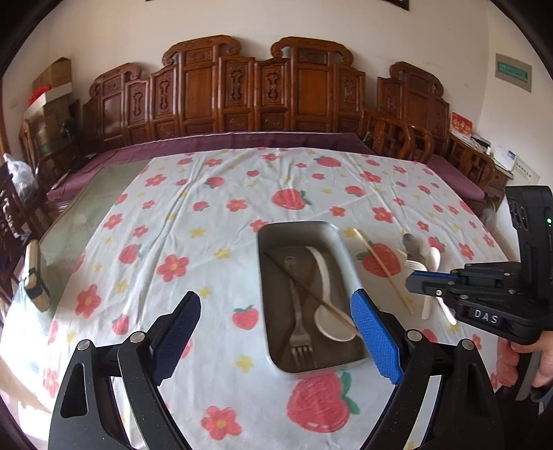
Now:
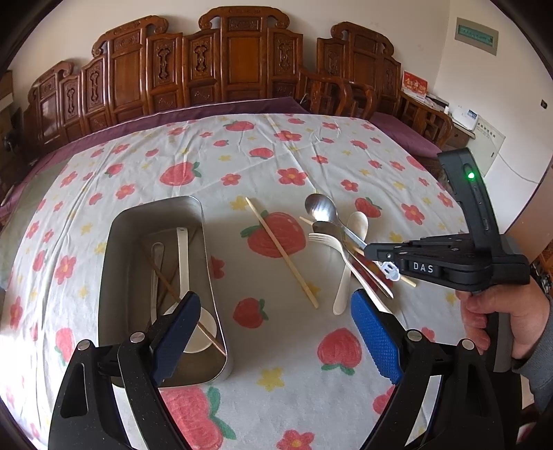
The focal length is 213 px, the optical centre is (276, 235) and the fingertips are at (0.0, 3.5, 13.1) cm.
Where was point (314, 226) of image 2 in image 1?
[408, 256]
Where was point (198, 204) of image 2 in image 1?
[333, 230]
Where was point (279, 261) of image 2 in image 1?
[385, 279]
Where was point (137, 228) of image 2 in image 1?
[270, 241]
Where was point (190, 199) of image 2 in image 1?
[327, 225]
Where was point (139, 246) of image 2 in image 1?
[267, 257]
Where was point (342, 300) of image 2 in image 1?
[428, 309]
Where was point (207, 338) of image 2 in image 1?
[351, 330]
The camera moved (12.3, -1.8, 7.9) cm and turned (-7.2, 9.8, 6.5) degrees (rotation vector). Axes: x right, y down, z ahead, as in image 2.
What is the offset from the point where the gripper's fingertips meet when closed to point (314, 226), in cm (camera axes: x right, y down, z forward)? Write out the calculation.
In image 1: (408, 256)
Lens distortion: too large to triangulate
Depth by eye ≈ 27.7 cm
Right of the camera ≈ 5.1 cm
Down from the camera ≈ -1.2 cm
From the fingertips = (right, down, depth) - fingertips = (5.1, -1.2, 27.7) - (0.0, 3.5, 13.1) = (5.1, -4.7, 14.6) cm
Is that point where the fingertips would close? no
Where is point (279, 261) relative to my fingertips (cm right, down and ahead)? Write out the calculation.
In image 1: (385, 279)
Lens distortion: too large to triangulate
Depth by eye ≈ 26.0 cm
Right of the camera = (x - centre x) * depth / focal length = (279 - 276) * 26.0 / 213 = 0.4 cm
Down from the camera = (y - centre y) * depth / focal length = (261 - 235) * 26.0 / 213 = 3.2 cm
From the fingertips = (right, down, depth) - fingertips = (0.4, 3.2, 26.0) - (0.0, 3.5, 13.1) = (0.4, -0.3, 12.9) cm
Is that point where the fingertips would close? no
